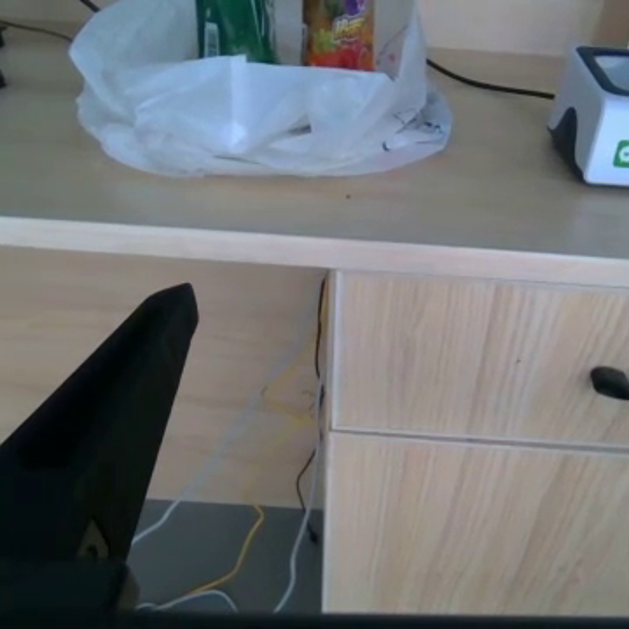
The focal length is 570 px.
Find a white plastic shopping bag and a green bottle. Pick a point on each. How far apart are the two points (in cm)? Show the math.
White plastic shopping bag: pixel (189, 116), depth ~ 27.6 cm
Green bottle: pixel (243, 27), depth ~ 43.4 cm
Gap in the image plane ~ 12.8 cm
Depth gap = 43.4 - 27.6 = 15.8 cm
Straight-line distance = sqrt(gap in the image plane**2 + depth gap**2) = sqrt(12.8**2 + 15.8**2) = 20.3 cm
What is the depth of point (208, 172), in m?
0.348
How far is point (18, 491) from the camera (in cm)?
7.4
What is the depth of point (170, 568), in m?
1.081
